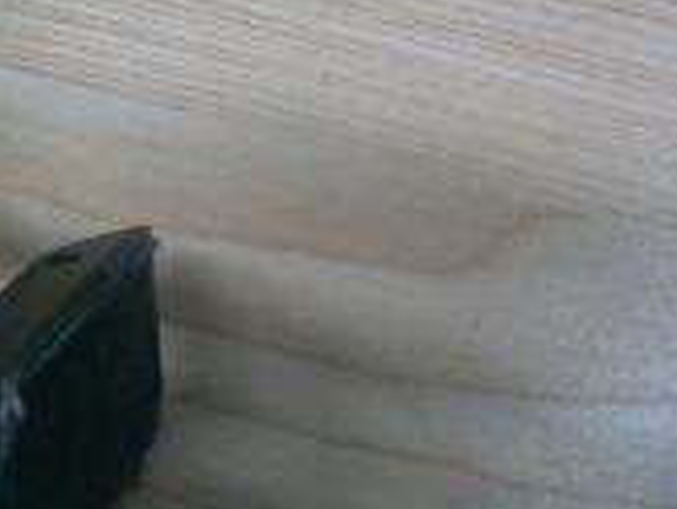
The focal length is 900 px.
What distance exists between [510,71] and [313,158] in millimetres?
31

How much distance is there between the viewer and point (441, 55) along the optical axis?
0.422ft

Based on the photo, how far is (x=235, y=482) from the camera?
101mm

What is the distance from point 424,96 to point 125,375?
62 millimetres

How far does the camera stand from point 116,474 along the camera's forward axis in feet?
0.272

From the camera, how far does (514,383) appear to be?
104mm

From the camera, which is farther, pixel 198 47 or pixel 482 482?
pixel 198 47

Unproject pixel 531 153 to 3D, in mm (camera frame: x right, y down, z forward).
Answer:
(26, -14, 120)

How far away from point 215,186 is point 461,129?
0.113 feet

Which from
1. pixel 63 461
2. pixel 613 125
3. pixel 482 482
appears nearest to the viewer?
pixel 63 461

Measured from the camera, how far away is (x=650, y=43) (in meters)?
0.127

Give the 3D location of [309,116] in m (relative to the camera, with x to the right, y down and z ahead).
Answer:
(-0.004, -0.019, 0.125)

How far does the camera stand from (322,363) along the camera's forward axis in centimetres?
10.7

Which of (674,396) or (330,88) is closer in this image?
(674,396)

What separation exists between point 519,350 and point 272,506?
0.034m

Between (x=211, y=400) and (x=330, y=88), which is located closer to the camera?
(x=211, y=400)

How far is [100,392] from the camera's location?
7.9cm

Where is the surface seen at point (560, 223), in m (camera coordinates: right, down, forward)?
(0.029, -0.004, 0.114)

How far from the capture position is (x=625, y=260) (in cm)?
11.1

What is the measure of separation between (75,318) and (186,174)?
49 millimetres

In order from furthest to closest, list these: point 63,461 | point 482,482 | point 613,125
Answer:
point 613,125 > point 482,482 > point 63,461

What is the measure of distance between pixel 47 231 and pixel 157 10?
0.130 ft

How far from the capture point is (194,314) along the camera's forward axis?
0.366ft
